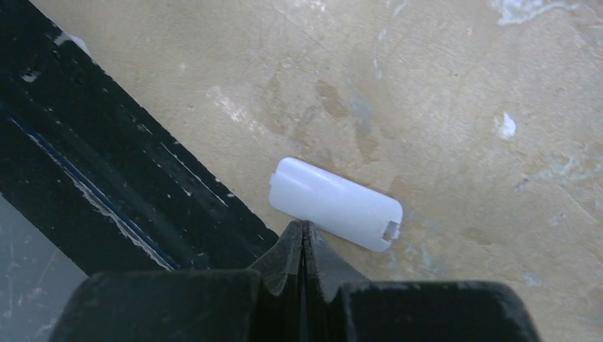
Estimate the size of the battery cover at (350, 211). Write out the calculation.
Actual span: about 6.5 cm
Edge pixels: (271, 178), (399, 231)
Span in pixels = sqrt((399 - 271)^2 + (231 - 178)^2) = 139 px
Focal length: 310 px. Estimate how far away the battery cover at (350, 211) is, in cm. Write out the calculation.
Depth = focal length * actual span / span in pixels = 310 * 6.5 / 139 = 14.5 cm
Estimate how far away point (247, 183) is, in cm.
15.4
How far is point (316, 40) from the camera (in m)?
0.132
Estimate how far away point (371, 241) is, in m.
0.144
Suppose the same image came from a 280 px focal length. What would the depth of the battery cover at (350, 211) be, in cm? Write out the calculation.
Depth = focal length * actual span / span in pixels = 280 * 6.5 / 139 = 13.1 cm
